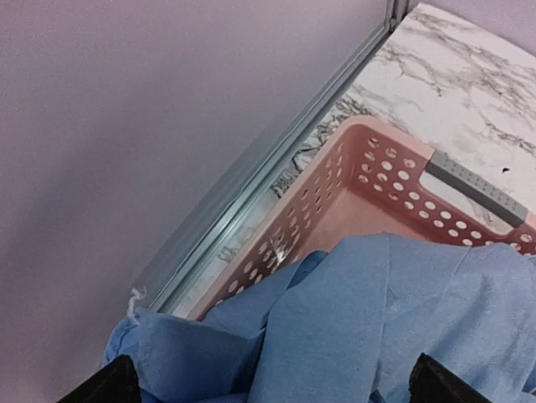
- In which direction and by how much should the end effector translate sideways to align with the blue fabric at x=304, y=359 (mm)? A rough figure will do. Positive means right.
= 13
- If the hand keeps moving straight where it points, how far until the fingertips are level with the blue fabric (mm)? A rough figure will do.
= 29
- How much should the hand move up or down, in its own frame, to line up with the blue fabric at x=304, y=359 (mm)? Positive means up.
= -24
